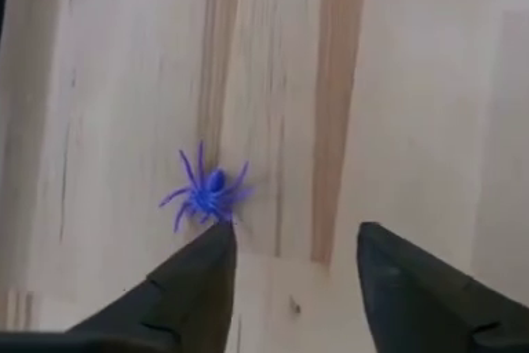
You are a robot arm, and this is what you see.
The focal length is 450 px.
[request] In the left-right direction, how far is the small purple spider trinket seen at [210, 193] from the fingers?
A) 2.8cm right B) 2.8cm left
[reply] B
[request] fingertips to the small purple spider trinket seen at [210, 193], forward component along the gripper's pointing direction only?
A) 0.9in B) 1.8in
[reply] B
